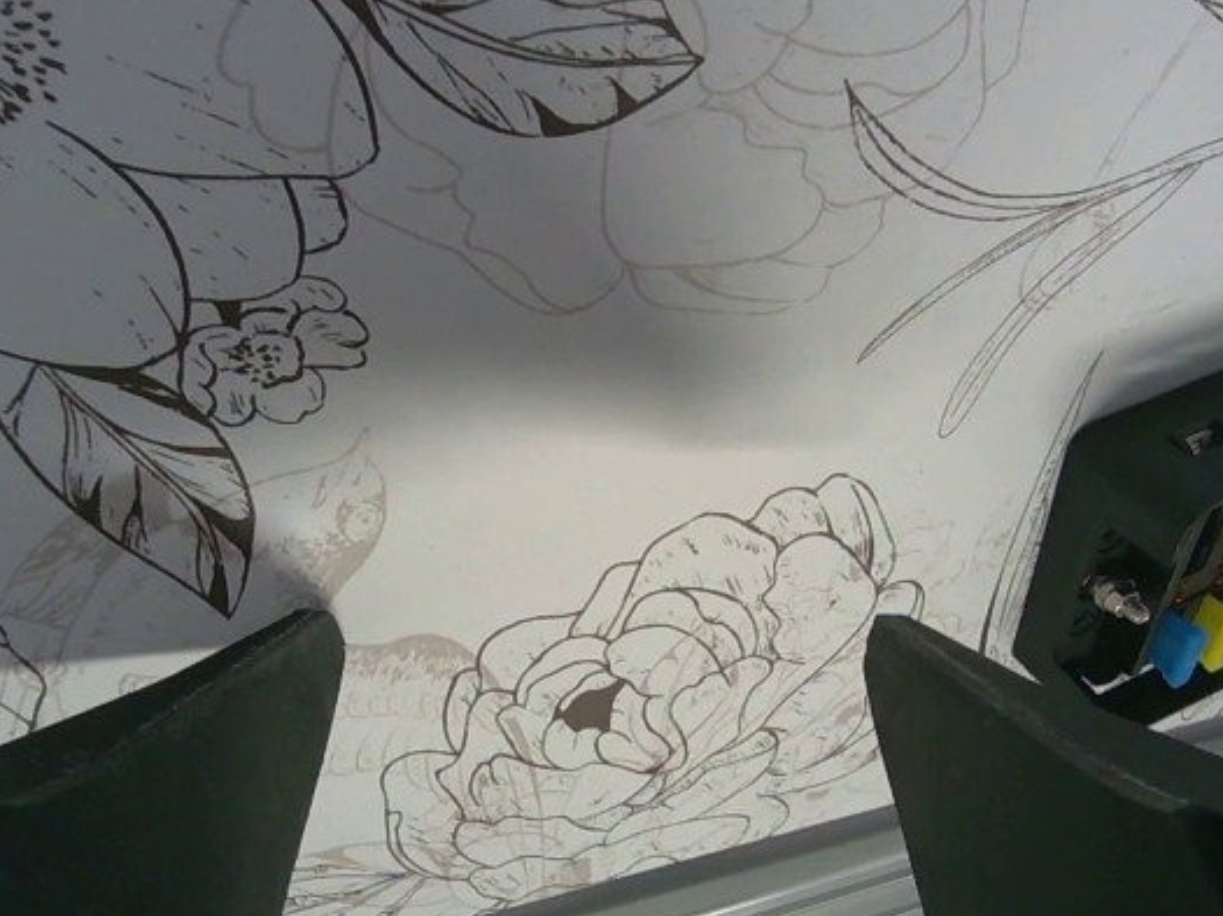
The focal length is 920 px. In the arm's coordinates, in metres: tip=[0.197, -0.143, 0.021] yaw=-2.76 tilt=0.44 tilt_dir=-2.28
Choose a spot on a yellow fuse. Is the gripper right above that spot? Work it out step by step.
Yellow fuse: pixel (1221, 621)
Going straight down, the gripper lands at: (534, 561)
Gap right in the image ≈ 0.165 m
Gap up in the image ≈ -0.050 m
Image right, in the arm's axes = (cos(yaw), sin(yaw)) = (cos(-2.76), sin(-2.76)) = (-0.928, -0.372)
Image up, in the arm's axes = (-sin(yaw), cos(yaw)) = (0.372, -0.928)
Move = gap right * image right + gap up * image up = 0.165 * (-0.928, -0.372) + (-0.050) * (0.372, -0.928) = (-0.172, -0.015) m
New position = tip + move = (0.197, -0.143) + (-0.172, -0.015) = (0.025, -0.158) m
Length of the move = sqrt((-0.172)^2 + (-0.015)^2) = 0.173 m
Lined up (within 0.02 m)? 0.173 >= 0.02, so no
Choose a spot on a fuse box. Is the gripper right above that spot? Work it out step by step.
Fuse box: pixel (1175, 611)
Going straight down, the gripper lands at: (534, 561)
Gap right in the image ≈ 0.156 m
Gap up in the image ≈ -0.050 m
Image right, in the arm's axes = (cos(yaw), sin(yaw)) = (cos(-2.76), sin(-2.76)) = (-0.928, -0.372)
Image up, in the arm's axes = (-sin(yaw), cos(yaw)) = (0.372, -0.928)
Move = gap right * image right + gap up * image up = 0.156 * (-0.928, -0.372) + (-0.050) * (0.372, -0.928) = (-0.163, -0.012) m
New position = tip + move = (0.197, -0.143) + (-0.163, -0.012) = (0.034, -0.155) m
Length of the move = sqrt((-0.163)^2 + (-0.012)^2) = 0.163 m
Lined up (within 0.02 m)? 0.163 >= 0.02, so no
